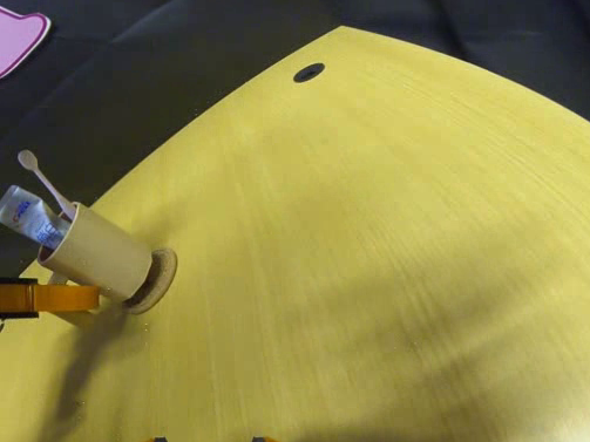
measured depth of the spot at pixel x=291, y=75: 549 mm
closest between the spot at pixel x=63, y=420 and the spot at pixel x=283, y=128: the spot at pixel x=63, y=420
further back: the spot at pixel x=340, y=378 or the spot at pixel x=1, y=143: the spot at pixel x=1, y=143
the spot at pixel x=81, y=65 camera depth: 505 mm
